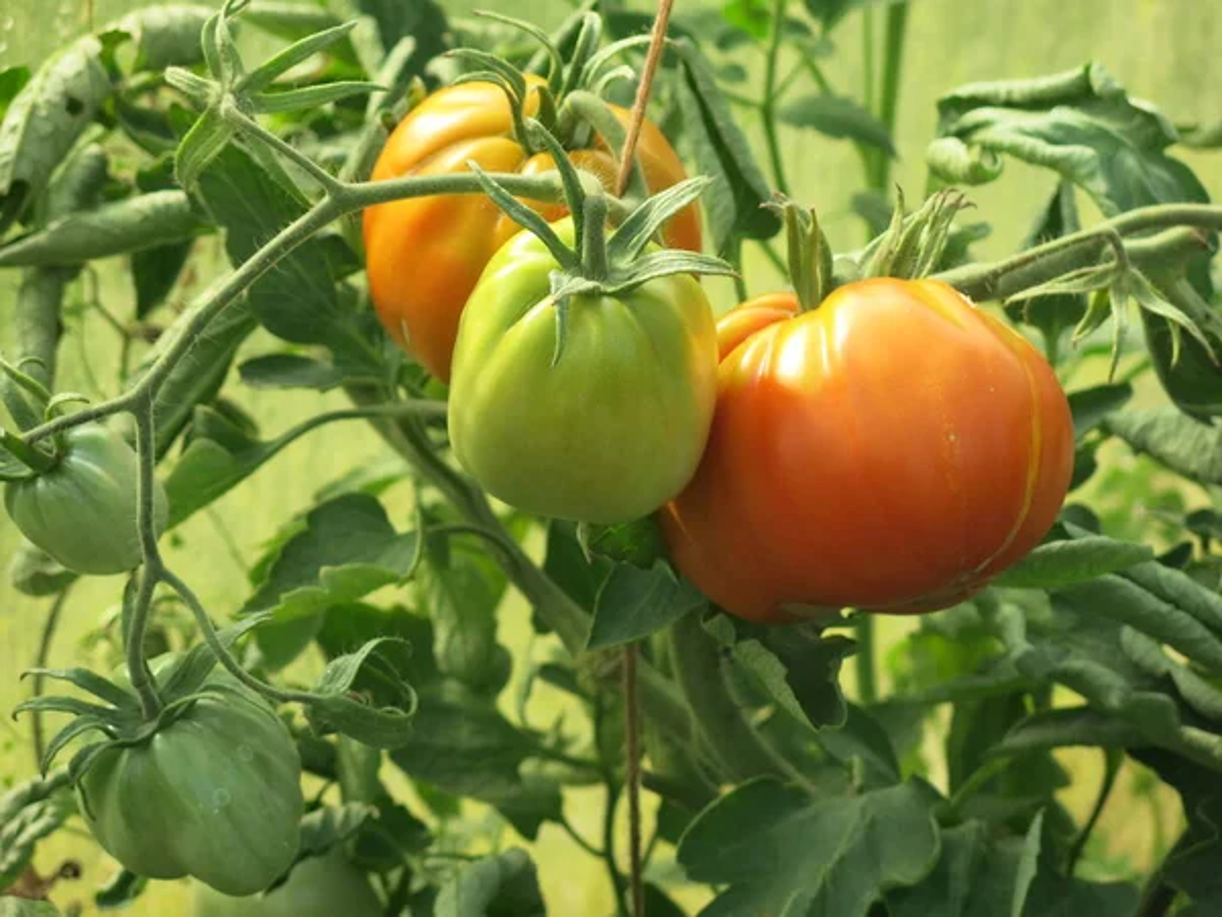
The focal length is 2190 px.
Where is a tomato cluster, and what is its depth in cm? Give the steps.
Location: (726, 406)
Endpoints: (365, 235), (1043, 534)
Apparent span = sqrt((1043 - 365)^2 + (534 - 235)^2) = 741 px
Actual span ≈ 16.7 cm
Distance = focal length * actual span / apparent span = 2190 * 16.7 / 741 = 49.4 cm
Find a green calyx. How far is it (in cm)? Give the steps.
Location: (593, 241)
Endpoints: (469, 166), (730, 276)
Apparent span = sqrt((730 - 469)^2 + (276 - 166)^2) = 283 px
Actual span ≈ 6.0 cm
Distance = focal length * actual span / apparent span = 2190 * 6.0 / 283 = 46.4 cm
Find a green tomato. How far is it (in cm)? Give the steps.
Location: (585, 396)
Endpoints: (459, 337), (703, 443)
Apparent span = sqrt((703 - 459)^2 + (443 - 337)^2) = 266 px
Actual span ≈ 5.7 cm
Distance = focal length * actual span / apparent span = 2190 * 5.7 / 266 = 46.9 cm
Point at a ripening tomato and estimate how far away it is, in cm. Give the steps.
Location: (870, 455)
Endpoints: (667, 536), (1053, 382)
Apparent span = sqrt((1053 - 667)^2 + (536 - 382)^2) = 416 px
Actual span ≈ 9.4 cm
Distance = focal length * actual span / apparent span = 2190 * 9.4 / 416 = 49.5 cm
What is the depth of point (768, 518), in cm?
50.3
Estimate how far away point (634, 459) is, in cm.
47.4
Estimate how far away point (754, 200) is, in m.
0.629
